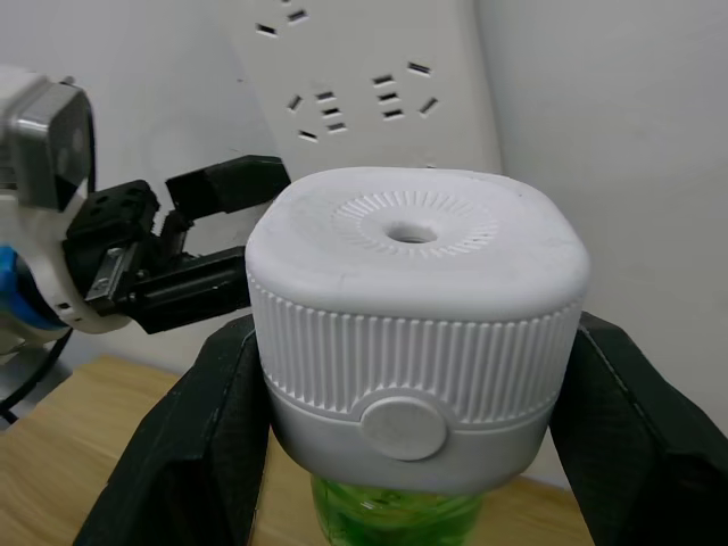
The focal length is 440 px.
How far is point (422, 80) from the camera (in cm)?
14.9
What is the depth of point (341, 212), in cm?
8.3
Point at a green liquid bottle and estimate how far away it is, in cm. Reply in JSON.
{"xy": [391, 514], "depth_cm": 8.5}
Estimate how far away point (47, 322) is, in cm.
18.7
